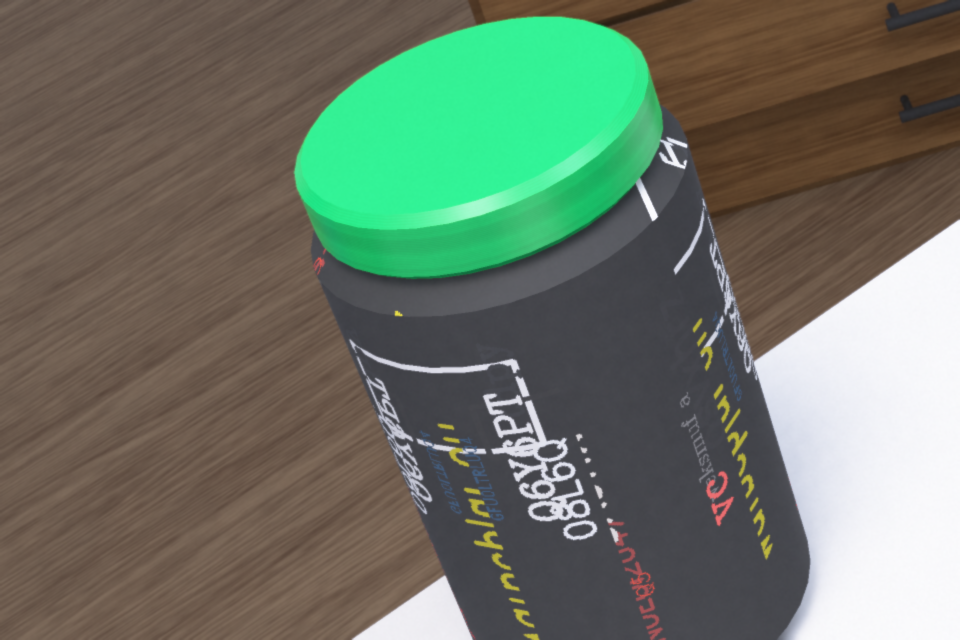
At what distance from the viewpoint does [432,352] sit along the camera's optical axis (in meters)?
0.427

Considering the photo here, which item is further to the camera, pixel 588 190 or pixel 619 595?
pixel 619 595

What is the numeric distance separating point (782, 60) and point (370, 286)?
155.9 cm

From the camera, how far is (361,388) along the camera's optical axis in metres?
2.087

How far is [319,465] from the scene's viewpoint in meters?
2.011

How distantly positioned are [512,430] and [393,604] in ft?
4.629

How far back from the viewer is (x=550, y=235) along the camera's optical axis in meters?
0.414

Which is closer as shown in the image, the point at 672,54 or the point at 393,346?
the point at 393,346

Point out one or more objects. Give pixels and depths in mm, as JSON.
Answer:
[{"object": "jar", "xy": [554, 339], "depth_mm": 422}]

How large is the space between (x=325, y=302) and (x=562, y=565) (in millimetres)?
1781

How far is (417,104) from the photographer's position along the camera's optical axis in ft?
1.462

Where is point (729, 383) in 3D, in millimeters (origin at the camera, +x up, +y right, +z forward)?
(-13, 50, 453)

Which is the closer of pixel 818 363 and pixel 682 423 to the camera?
pixel 682 423

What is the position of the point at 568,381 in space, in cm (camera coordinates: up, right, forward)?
(-1.2, 1.7, 42.8)

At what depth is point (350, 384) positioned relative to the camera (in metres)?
2.098

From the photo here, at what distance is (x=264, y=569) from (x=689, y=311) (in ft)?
4.955

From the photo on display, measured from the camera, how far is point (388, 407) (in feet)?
1.475

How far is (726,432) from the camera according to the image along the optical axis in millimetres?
454
